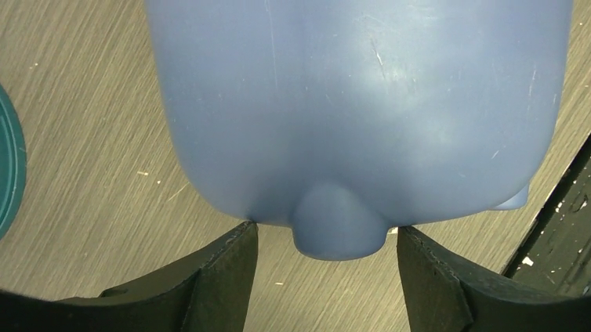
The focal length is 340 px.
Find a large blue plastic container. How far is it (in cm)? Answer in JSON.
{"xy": [363, 110], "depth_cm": 10.5}
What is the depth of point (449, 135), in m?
0.11
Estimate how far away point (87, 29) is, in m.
0.31
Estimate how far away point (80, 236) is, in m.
0.33
